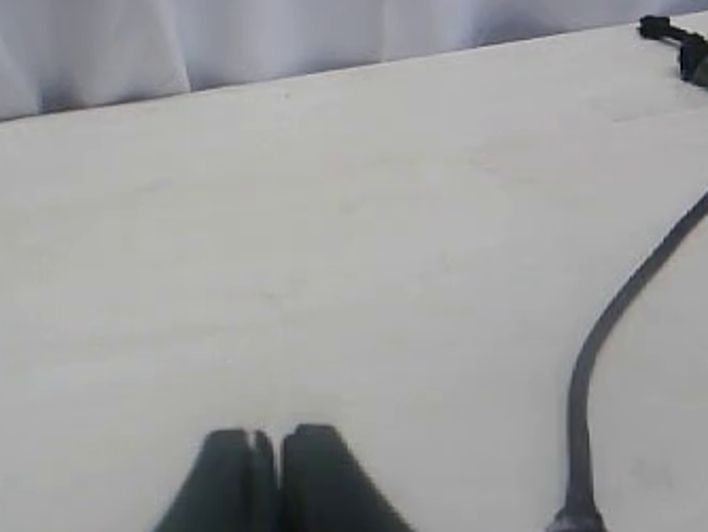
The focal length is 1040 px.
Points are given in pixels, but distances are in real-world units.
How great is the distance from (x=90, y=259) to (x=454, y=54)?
0.989 ft

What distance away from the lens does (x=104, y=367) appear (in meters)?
0.433

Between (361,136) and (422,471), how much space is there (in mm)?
266

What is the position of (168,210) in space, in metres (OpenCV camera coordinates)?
(-0.097, -0.029, 0.538)

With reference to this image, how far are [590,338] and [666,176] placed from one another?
5.62 inches

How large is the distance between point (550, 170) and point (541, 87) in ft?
0.335

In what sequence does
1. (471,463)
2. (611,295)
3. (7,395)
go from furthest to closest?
1. (611,295)
2. (7,395)
3. (471,463)

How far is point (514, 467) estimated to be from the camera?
1.242ft

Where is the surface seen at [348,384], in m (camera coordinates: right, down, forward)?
(-0.002, 0.048, 0.419)

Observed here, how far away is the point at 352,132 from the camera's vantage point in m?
0.604

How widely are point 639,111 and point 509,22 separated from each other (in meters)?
0.131

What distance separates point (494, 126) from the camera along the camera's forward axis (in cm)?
60.0

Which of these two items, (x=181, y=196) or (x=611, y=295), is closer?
(x=611, y=295)

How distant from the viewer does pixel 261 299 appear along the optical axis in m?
0.469

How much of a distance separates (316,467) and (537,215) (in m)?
0.427

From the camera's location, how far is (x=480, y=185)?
546 mm

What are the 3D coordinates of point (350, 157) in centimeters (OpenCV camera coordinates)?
(-0.2, -6.0, 57.7)

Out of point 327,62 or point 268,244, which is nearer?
point 268,244

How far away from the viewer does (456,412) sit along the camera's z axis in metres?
0.404

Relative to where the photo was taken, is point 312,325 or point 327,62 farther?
point 327,62

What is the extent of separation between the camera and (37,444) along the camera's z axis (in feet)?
1.295

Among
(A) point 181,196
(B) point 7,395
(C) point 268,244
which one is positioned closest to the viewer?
(B) point 7,395

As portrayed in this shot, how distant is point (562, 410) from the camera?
403mm
